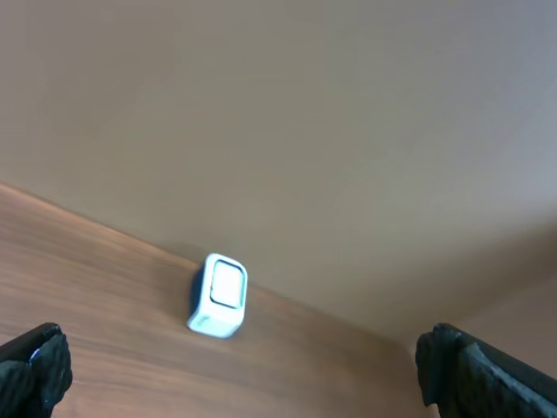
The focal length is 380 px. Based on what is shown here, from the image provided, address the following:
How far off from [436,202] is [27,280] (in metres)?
0.703

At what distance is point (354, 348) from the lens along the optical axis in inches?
37.28

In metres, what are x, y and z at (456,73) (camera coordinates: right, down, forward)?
(0.251, -0.191, 0.550)

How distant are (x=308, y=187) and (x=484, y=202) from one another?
353mm

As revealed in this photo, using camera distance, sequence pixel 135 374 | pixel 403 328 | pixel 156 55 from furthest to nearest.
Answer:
pixel 403 328
pixel 135 374
pixel 156 55

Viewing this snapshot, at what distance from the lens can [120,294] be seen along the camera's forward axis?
0.596m

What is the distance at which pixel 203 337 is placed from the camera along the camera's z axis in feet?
2.157

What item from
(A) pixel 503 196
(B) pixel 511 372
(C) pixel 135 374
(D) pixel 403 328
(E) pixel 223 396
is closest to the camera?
(B) pixel 511 372

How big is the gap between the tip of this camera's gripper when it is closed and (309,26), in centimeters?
46.6

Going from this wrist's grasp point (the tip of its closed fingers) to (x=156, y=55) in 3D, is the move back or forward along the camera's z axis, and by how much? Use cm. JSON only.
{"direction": "forward", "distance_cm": 38.1}

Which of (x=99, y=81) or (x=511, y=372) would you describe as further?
(x=99, y=81)

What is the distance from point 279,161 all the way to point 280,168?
1.4 cm

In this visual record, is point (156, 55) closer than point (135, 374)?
Yes

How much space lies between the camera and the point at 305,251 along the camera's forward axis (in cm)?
78.7

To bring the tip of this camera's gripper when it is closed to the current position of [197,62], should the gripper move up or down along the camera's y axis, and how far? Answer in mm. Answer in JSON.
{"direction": "up", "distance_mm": 228}

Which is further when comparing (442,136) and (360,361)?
(360,361)

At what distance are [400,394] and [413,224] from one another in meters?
0.473

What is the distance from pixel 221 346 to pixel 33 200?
16.11 inches

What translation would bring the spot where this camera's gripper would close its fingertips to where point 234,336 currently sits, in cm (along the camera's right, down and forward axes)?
(-7.5, 20.7, 61.4)

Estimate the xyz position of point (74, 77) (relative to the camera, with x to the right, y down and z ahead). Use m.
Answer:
(-0.272, -0.176, 0.481)

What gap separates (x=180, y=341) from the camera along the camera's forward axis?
0.617 m

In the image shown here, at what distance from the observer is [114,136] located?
1.806 ft

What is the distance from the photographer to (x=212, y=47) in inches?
18.84

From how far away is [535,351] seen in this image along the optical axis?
90.3 centimetres

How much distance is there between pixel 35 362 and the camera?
77 mm

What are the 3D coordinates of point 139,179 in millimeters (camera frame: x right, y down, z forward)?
(-231, -49, 610)

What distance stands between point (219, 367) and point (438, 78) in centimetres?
57.0
